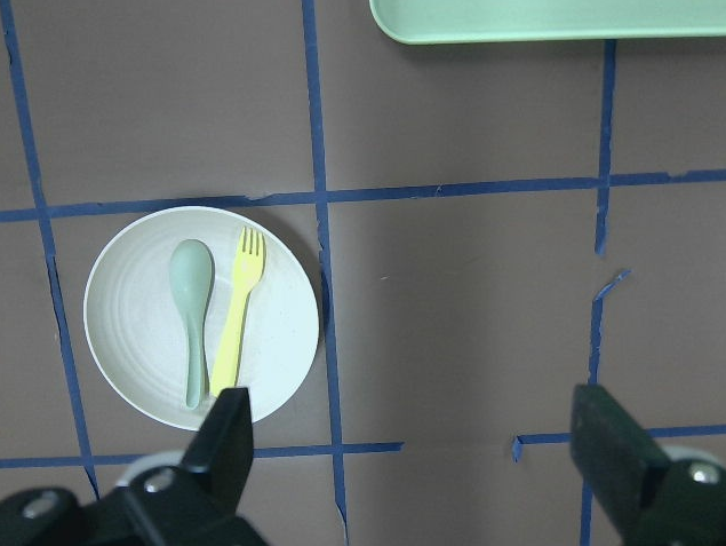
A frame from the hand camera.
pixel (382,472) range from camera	50.6 centimeters.
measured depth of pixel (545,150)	44.7 centimeters.
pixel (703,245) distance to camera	46.1 centimeters.
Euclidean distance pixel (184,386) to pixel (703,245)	47.8 centimeters.
